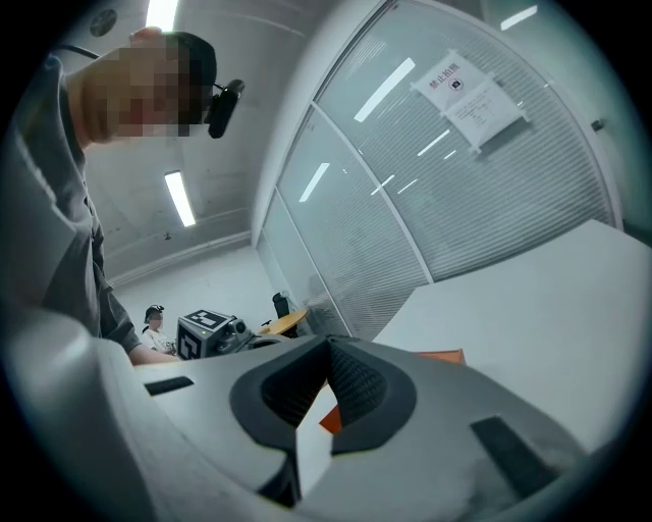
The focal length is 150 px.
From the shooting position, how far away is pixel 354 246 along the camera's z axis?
119.6 centimetres

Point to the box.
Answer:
[440, 357]

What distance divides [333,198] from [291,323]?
1.46 meters

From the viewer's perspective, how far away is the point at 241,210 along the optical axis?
309.5 centimetres

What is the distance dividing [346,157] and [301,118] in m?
0.65

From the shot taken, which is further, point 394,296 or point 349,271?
point 349,271

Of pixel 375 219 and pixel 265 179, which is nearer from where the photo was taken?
pixel 375 219

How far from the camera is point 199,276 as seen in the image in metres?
2.84

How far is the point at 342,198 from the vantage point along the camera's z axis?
1111 millimetres

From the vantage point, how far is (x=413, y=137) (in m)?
0.61

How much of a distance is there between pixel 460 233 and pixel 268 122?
87.21 inches

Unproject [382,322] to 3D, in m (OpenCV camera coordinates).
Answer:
(0.479, 0.564, 1.222)

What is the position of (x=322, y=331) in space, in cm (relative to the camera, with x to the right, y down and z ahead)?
(-7.2, 115.2, 223.1)

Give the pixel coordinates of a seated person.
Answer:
(155, 325)

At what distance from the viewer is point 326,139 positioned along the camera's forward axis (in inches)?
39.85

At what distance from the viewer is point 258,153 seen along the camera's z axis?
184.9 centimetres

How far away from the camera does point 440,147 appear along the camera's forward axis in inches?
21.21

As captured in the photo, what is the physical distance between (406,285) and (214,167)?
3.28m

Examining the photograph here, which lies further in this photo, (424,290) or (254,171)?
(254,171)
